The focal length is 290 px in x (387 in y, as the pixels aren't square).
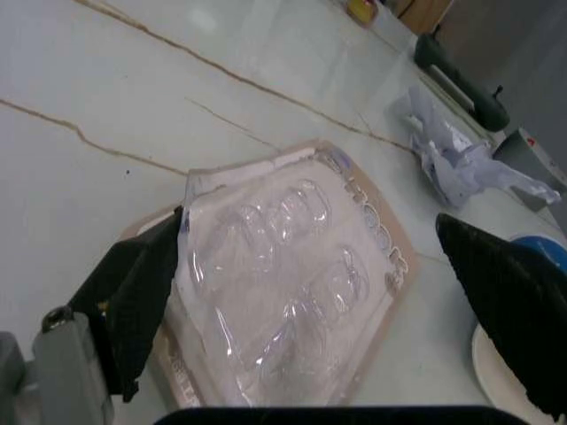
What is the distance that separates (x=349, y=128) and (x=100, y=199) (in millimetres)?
227

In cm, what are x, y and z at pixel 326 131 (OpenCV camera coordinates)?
(4.2, -5.8, 26.5)

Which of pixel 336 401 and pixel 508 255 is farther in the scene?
pixel 336 401

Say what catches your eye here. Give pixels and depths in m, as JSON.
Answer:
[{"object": "packet", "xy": [292, 283], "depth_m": 0.167}]

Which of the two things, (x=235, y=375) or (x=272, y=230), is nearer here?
(x=235, y=375)

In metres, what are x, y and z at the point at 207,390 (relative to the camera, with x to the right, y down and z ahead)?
(-0.031, 0.055, 0.119)

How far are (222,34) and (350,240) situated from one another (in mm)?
176

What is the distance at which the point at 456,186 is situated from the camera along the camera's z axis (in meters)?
0.27

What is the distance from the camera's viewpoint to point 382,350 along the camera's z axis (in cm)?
17.7

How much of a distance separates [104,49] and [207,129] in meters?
0.07

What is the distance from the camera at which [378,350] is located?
0.576 ft

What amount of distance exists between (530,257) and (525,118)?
139.5cm

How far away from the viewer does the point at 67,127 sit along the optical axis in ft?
0.47

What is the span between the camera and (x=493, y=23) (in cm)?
143.8

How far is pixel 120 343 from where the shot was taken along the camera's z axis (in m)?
0.07

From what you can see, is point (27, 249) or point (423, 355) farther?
point (423, 355)

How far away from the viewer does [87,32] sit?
7.05 inches

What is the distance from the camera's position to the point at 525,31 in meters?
1.26
